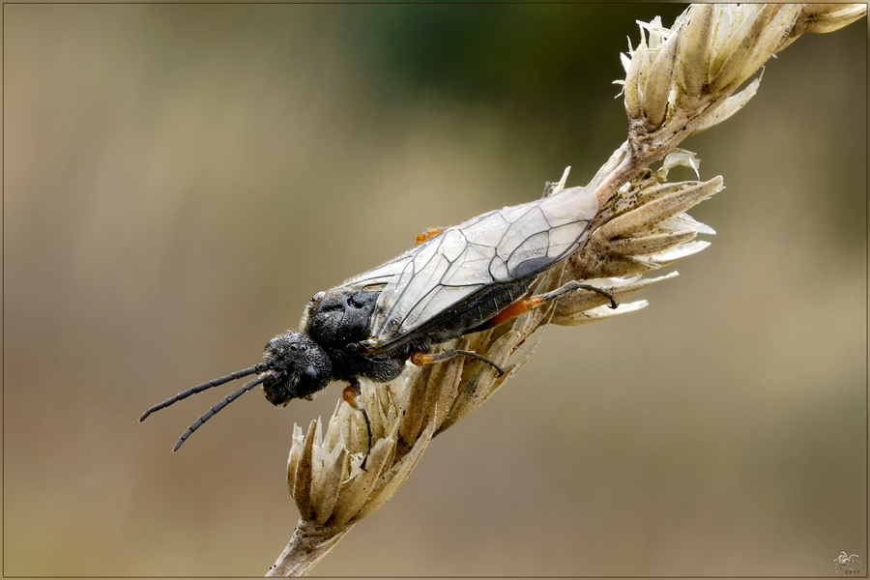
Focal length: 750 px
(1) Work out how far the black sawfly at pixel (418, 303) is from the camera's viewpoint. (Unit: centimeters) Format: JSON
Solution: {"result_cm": 1.9}
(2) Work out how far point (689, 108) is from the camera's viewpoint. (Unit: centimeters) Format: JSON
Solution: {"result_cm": 1.4}
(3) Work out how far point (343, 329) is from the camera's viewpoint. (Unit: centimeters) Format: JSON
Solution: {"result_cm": 1.9}
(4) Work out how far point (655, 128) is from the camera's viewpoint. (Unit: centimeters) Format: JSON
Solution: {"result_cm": 1.4}
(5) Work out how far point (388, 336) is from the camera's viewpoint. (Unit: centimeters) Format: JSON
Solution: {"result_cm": 1.9}
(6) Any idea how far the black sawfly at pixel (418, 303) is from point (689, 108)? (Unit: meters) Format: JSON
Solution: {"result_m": 0.008}
